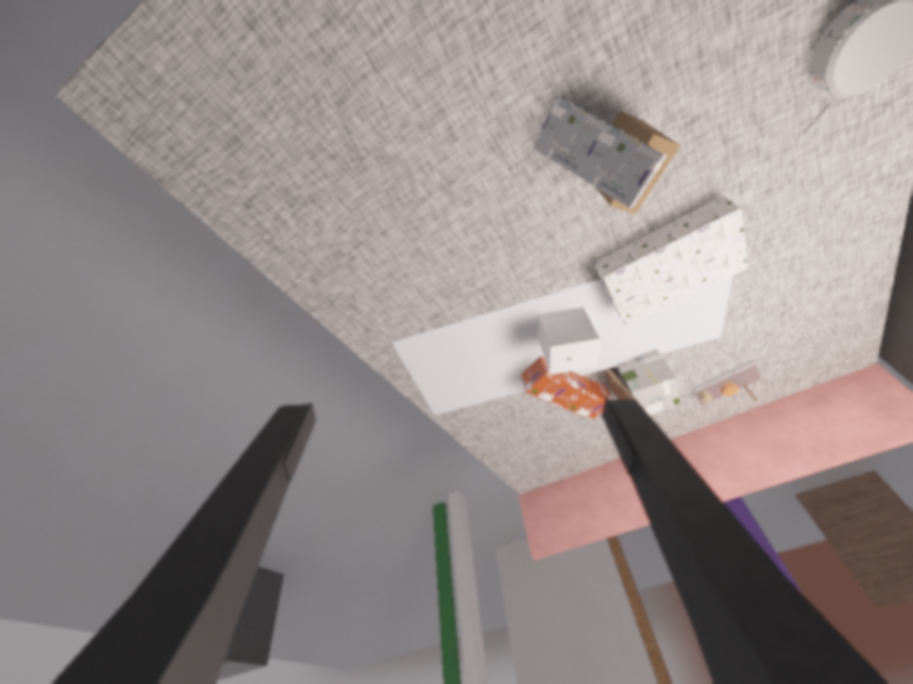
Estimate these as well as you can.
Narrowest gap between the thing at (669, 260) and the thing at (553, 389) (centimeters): 13.6 cm
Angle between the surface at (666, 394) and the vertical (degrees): 90 deg
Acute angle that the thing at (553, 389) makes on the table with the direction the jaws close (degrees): 35 deg
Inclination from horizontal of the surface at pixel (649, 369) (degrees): 90 deg
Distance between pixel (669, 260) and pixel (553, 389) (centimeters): 27.1 cm
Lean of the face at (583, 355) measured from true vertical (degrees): 90 deg
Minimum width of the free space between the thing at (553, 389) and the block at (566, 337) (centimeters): 3.6 cm
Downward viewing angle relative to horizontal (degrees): 47 deg
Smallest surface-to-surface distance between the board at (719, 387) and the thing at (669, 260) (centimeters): 28.2 cm
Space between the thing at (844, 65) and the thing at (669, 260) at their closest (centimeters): 13.0 cm
